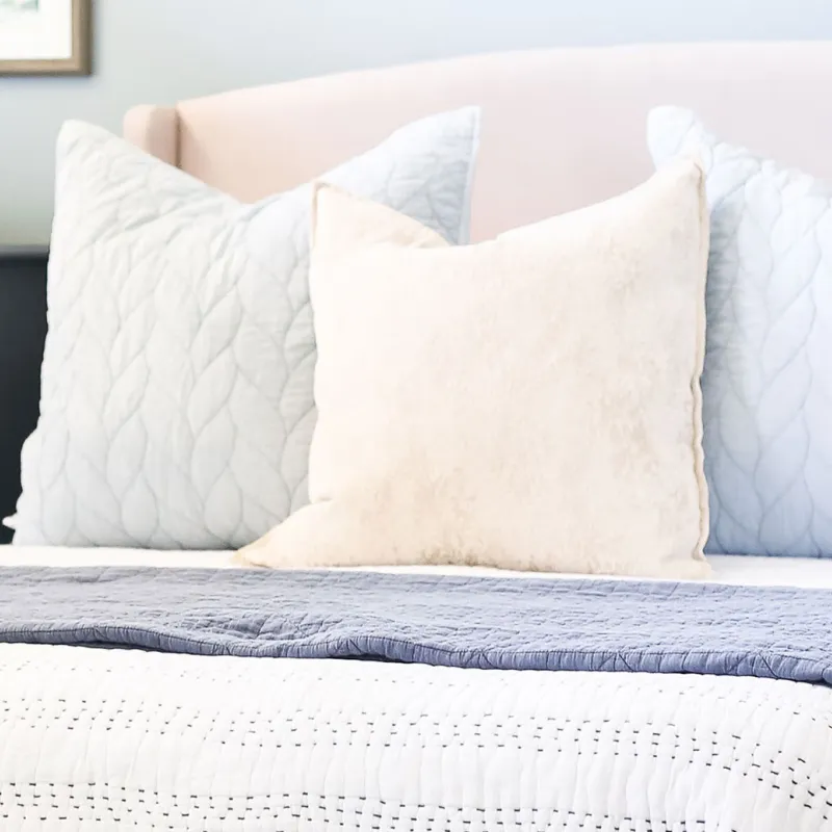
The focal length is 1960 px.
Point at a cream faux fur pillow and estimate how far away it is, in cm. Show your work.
Position in the image: (507, 390)
Opposite edges: (240, 556), (702, 319)
Apparent size = √((702 - 240)² + (556 - 319)²) = 519 px
Physical size ≈ 63.0 cm
Distance from the camera = focal length · physical size / apparent size = 1960 · 63.0 / 519 = 237.9 cm
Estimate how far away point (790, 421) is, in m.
2.460
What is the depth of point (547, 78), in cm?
303.4
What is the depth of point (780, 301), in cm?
249.0
